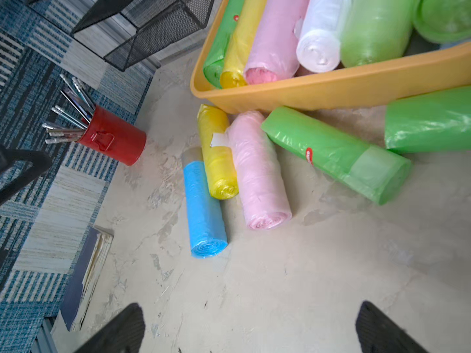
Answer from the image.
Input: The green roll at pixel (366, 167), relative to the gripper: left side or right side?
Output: right
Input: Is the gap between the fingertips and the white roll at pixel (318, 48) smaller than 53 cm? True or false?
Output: true
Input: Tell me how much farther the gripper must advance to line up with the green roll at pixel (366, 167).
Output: 110 mm
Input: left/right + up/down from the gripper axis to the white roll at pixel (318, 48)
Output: 64 mm to the right / 110 mm up
